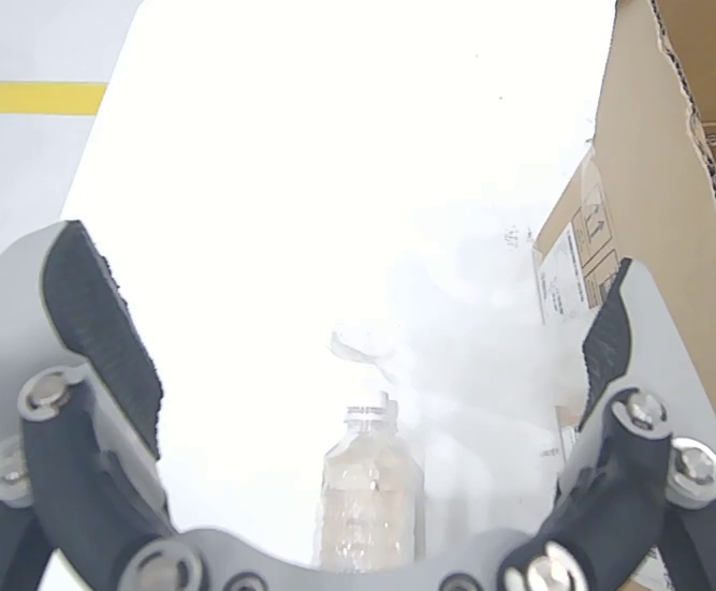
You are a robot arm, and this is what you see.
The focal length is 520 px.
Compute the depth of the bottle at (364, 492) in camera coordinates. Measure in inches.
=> That's 13.5 inches.
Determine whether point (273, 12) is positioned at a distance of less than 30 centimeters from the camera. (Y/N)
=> N
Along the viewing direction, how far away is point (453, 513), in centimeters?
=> The camera is 37.0 centimeters from point (453, 513).
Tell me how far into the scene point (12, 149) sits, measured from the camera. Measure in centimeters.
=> Looks like 119.4 centimeters.
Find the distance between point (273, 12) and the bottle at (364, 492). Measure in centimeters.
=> I'd say 46.0 centimeters.
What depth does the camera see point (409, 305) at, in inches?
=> Close to 16.1 inches.
